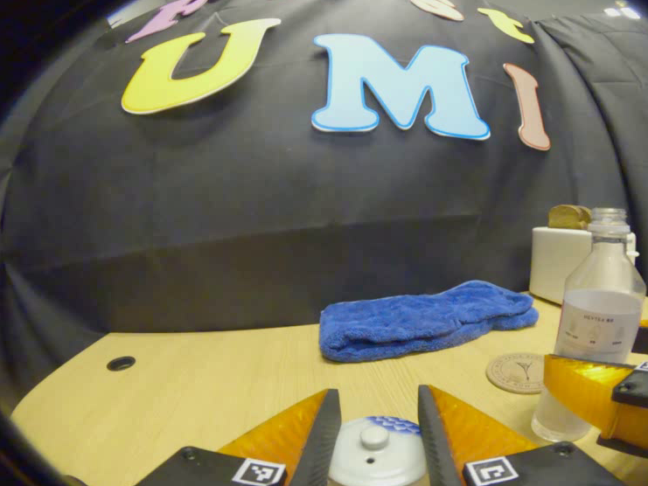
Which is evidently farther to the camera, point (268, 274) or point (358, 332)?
point (268, 274)

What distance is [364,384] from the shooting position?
28.1cm

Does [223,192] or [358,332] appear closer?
[358,332]

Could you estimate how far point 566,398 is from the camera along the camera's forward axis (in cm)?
9.0

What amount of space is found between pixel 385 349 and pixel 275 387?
0.518ft

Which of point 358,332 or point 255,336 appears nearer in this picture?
point 358,332

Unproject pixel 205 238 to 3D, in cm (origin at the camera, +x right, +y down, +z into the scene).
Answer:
(-21.1, -1.4, 46.2)

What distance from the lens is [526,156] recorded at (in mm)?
504

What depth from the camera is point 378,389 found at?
10.44 inches

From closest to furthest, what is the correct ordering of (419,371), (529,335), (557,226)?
(419,371) → (529,335) → (557,226)

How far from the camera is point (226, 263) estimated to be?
472 millimetres

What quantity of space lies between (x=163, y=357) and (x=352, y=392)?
0.320 meters

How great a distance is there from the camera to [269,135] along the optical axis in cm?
46.3

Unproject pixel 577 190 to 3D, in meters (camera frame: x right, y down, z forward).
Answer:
(0.676, -0.195, 0.519)

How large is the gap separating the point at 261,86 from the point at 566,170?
0.767 metres

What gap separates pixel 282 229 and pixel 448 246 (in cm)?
31.5

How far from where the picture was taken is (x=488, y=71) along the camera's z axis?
1.590ft

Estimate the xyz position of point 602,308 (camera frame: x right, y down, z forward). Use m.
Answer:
(0.161, 0.040, 0.097)

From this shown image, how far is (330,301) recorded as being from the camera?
0.501 metres

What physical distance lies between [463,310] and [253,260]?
0.372m

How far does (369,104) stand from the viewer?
474 mm

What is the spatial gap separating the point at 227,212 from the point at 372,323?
0.318 meters

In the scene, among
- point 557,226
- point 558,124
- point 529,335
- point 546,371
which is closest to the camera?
point 546,371
